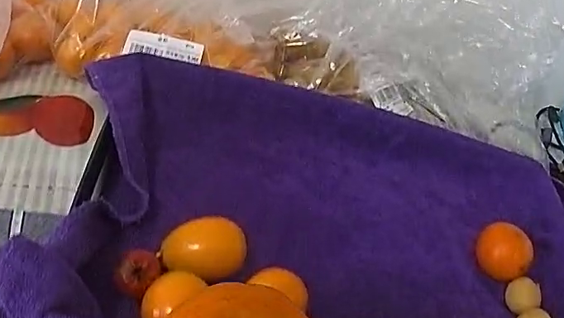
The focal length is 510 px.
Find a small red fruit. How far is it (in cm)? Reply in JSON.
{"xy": [137, 270], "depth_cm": 22.9}
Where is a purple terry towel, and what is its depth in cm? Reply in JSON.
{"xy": [349, 195], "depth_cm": 32.7}
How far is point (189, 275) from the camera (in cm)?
22.3
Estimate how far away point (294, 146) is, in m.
0.34
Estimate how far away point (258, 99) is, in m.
0.33
